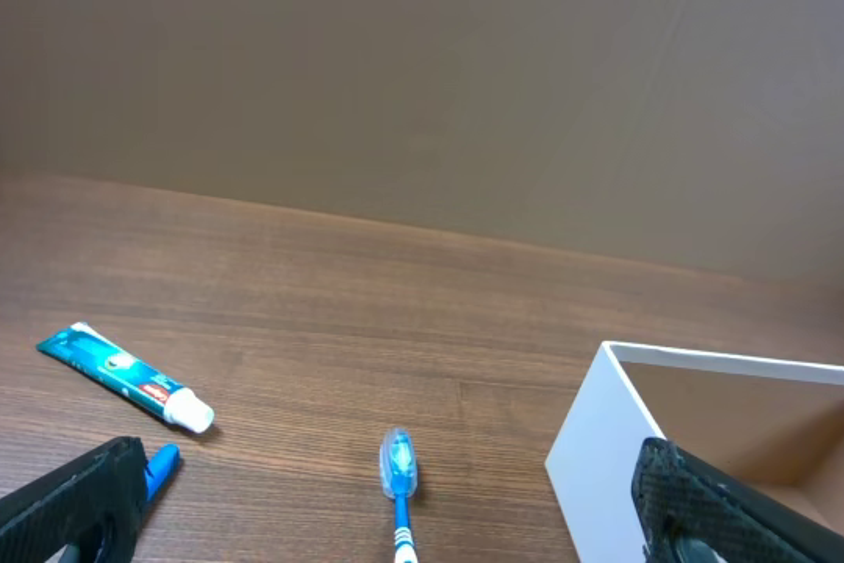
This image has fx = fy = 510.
How far apart are the jaw tips and the blue toothbrush @ (399, 479)?
=> approx. 20.2 cm
The small toothpaste tube @ (124, 372) — left of the gripper or not?
=> yes
How much more must the gripper move forward for its fingers to be level with the small toothpaste tube @ (124, 372)?
=> approx. 18.8 cm
